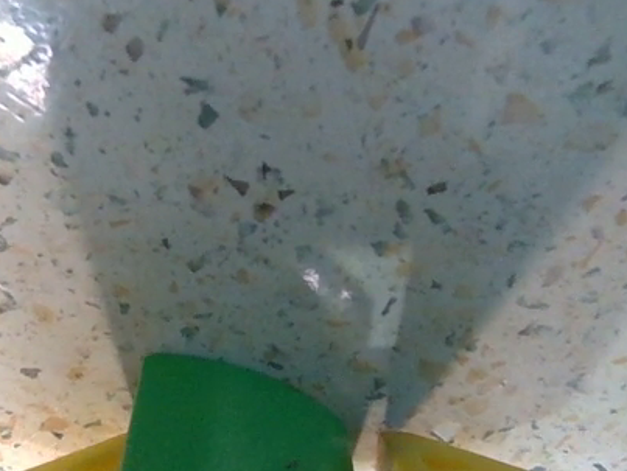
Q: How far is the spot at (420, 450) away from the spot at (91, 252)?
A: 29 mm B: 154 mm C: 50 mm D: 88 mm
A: C
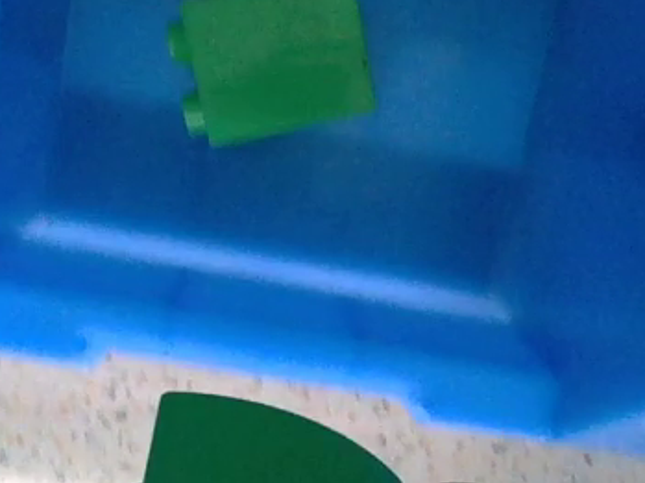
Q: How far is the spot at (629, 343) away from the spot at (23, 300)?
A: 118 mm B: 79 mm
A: A
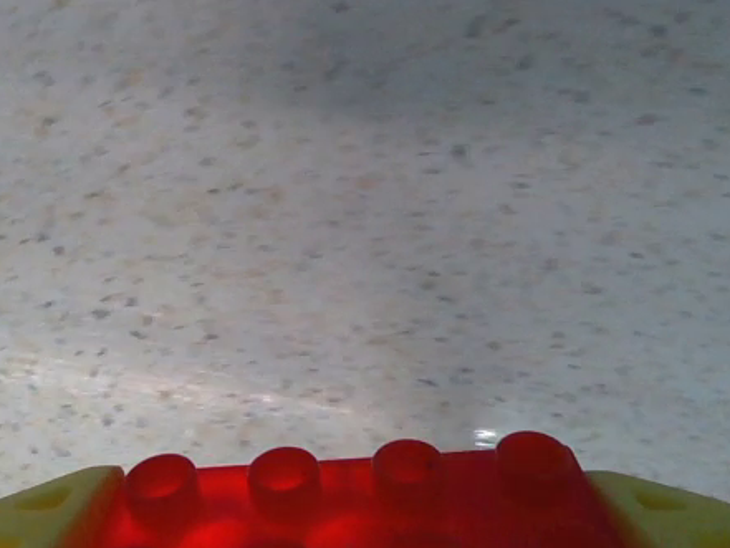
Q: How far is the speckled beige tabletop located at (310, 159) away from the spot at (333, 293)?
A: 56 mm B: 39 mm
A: B
